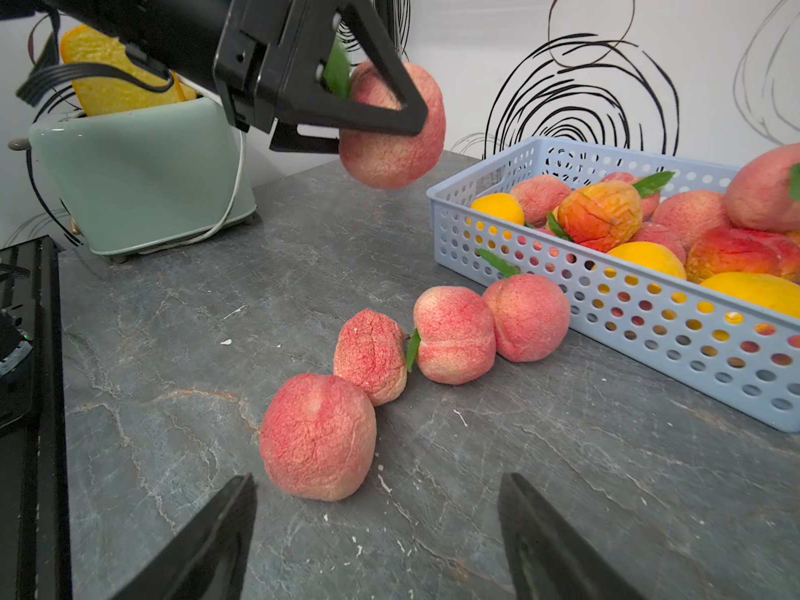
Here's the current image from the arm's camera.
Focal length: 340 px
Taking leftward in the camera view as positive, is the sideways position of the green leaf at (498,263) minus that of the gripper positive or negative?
negative
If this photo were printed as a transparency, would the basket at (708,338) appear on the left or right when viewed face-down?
left
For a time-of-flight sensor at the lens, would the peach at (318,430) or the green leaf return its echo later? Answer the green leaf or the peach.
the green leaf
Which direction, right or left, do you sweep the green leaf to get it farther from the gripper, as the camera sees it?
right
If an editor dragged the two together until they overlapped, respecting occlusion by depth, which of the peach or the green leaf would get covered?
the green leaf
